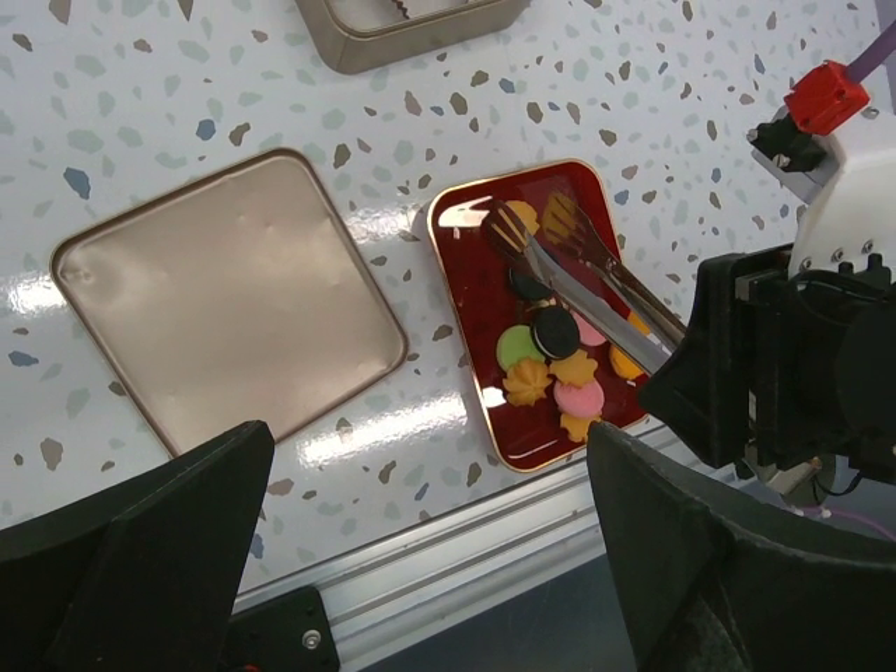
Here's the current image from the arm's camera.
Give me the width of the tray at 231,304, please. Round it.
Around 18 centimeters across.
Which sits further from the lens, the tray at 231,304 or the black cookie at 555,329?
The black cookie is more distant.
